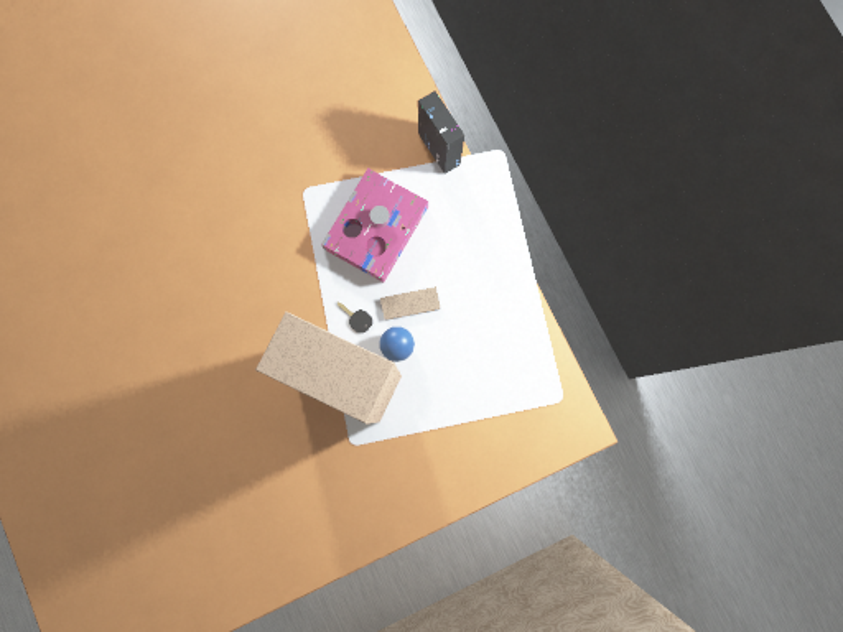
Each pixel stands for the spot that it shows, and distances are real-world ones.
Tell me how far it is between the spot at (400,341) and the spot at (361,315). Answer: 2.9 inches.
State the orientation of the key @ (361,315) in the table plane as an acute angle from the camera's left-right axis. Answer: 40°.
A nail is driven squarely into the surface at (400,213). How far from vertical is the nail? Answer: 0°.
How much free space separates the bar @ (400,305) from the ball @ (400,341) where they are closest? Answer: 0.6 inches.
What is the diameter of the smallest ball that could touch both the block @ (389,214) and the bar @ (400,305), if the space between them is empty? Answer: 0.7 inches.
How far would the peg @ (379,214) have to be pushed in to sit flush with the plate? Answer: 0.6 inches.
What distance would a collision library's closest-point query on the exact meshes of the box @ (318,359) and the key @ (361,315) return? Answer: 1.0 inches.
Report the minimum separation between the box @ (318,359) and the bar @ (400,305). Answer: 2.1 inches.
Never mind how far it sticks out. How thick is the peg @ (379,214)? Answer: 0.9 inches.
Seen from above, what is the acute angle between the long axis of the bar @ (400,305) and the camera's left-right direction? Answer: 11°.
